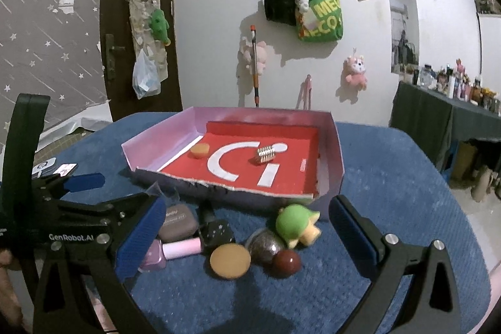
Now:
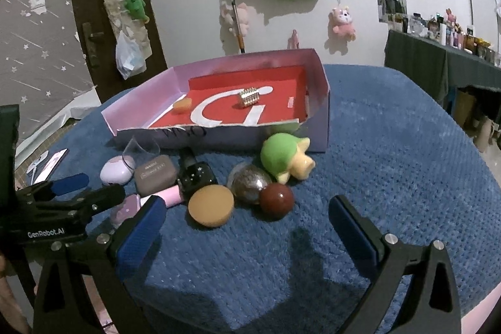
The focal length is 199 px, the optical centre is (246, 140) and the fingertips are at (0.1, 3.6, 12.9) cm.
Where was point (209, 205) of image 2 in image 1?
[227, 260]
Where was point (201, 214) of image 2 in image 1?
[220, 267]
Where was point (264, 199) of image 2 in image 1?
[277, 262]
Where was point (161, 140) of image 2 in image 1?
[181, 188]
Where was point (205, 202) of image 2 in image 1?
[224, 257]
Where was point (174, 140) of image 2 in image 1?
[194, 190]
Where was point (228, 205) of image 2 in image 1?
[245, 262]
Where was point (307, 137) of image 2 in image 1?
[318, 211]
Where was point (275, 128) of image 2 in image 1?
[291, 200]
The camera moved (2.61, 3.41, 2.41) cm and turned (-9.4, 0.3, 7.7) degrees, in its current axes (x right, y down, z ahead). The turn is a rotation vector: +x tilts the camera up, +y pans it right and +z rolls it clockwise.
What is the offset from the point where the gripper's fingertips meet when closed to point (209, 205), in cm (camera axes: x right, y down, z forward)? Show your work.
In image 1: (227, 260)
Lens distortion: too large to triangulate
Depth ~ 14.8 cm
Right of the camera ~ -2.9 cm
Down from the camera ~ 5.1 cm
From the fingertips = (right, down, depth) - fingertips = (-2.9, 5.1, 14.8) - (0.1, 3.6, 12.9) = (-3.0, 1.5, 1.9) cm
Is that point where the fingertips would close? no
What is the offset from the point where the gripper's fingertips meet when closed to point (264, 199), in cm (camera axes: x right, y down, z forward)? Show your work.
In image 1: (277, 262)
Lens distortion: too large to triangulate
Depth ~ 14.3 cm
Right of the camera ~ 1.4 cm
Down from the camera ~ 4.4 cm
From the fingertips = (right, down, depth) - fingertips = (1.4, 4.4, 14.3) - (0.1, 3.6, 12.9) = (1.3, 0.8, 1.4) cm
Is that point where the fingertips would close? maybe
